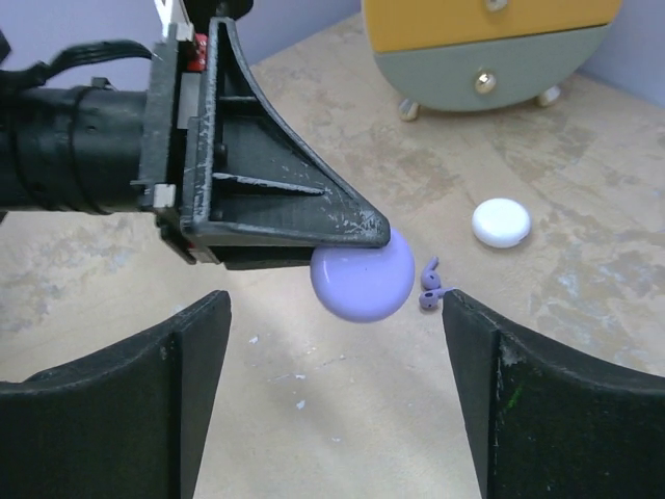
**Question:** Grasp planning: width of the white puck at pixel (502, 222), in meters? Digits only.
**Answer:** 0.048

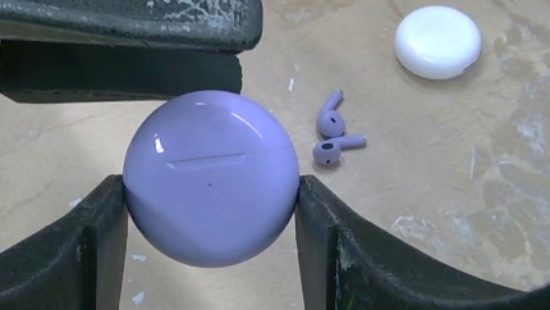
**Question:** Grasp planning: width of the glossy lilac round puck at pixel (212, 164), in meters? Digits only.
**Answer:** 0.047

